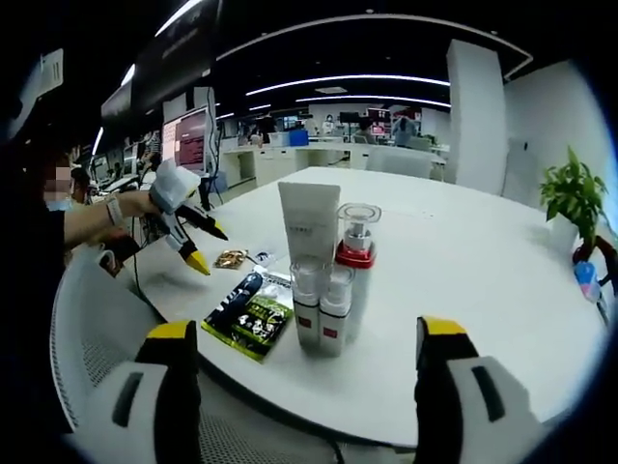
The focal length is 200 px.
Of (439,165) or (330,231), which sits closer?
(330,231)

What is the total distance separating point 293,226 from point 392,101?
5.783m

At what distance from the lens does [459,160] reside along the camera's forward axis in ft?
6.246

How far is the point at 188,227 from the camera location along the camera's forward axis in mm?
552

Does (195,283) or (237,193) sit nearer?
(195,283)

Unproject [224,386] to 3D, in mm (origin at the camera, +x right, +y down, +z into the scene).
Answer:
(-103, 193, 183)

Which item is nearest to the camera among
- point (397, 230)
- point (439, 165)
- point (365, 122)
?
point (397, 230)

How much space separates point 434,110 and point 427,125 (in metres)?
0.493

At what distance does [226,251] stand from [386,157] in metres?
1.173

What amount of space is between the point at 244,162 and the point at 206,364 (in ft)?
13.214

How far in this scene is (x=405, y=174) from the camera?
111.9 cm

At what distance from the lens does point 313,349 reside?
0.220 meters

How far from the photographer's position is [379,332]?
23.3 cm

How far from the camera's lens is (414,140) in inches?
120.99

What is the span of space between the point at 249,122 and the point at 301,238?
19.721ft

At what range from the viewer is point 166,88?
1.334 feet

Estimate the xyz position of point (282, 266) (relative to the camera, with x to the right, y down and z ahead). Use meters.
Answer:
(-0.046, 0.066, 0.375)

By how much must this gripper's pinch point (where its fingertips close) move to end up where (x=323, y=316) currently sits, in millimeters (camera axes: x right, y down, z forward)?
(4, 26, 53)

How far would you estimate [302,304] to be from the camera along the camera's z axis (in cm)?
18.7

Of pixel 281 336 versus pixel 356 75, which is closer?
pixel 281 336

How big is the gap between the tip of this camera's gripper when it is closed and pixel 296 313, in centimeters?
8.3

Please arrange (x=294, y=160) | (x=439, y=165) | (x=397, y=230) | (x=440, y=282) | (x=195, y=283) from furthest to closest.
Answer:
(x=294, y=160) → (x=439, y=165) → (x=397, y=230) → (x=195, y=283) → (x=440, y=282)

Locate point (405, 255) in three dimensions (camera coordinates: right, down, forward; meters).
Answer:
(0.201, 0.050, 0.381)

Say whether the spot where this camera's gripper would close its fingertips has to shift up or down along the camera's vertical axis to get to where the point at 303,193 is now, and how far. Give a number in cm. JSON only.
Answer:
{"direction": "up", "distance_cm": 8.9}

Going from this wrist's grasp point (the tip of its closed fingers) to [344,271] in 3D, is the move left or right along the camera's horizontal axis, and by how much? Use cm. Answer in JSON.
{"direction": "right", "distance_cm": 2.1}

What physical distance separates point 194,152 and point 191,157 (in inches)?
0.93

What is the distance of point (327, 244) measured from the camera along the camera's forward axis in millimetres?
190
